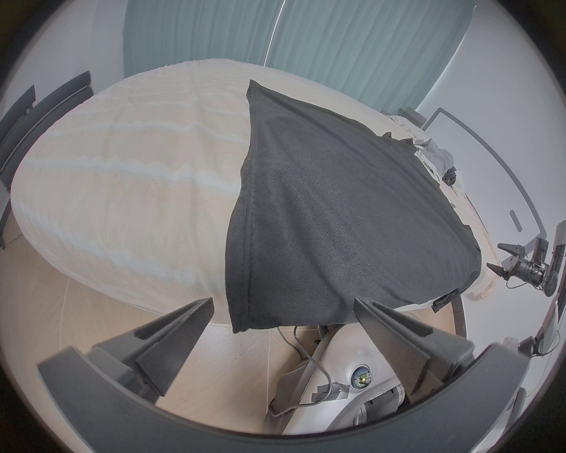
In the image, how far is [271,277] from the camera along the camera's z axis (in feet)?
0.314

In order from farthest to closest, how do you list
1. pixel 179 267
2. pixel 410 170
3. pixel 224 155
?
pixel 410 170 → pixel 224 155 → pixel 179 267

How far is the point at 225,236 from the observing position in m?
0.099

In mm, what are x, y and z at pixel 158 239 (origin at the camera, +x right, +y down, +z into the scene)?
(-83, 9, 86)

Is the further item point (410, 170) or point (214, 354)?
point (214, 354)

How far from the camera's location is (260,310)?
0.091m

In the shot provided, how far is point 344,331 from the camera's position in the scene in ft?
0.815

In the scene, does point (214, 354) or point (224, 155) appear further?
point (214, 354)

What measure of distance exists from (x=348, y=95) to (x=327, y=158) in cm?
177.5

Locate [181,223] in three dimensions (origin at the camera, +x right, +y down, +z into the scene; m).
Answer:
(-0.069, -0.002, 0.093)

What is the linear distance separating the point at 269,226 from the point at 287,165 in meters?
0.067

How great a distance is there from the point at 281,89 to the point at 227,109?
28.8cm

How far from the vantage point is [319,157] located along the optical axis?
16.5 cm

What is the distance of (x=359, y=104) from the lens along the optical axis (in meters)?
0.813

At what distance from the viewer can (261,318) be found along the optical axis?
0.091 meters

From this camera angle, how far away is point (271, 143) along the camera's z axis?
0.150m

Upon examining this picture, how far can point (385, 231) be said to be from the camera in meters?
0.146

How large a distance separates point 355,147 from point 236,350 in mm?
577

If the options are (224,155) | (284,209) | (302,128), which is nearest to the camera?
(284,209)

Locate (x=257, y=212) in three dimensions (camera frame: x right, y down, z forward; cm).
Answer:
(-1.7, -1.0, 10.6)

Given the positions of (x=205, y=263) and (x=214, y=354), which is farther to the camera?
(x=214, y=354)

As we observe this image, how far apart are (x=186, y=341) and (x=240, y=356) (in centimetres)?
44.5

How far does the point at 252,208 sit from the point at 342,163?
139 millimetres
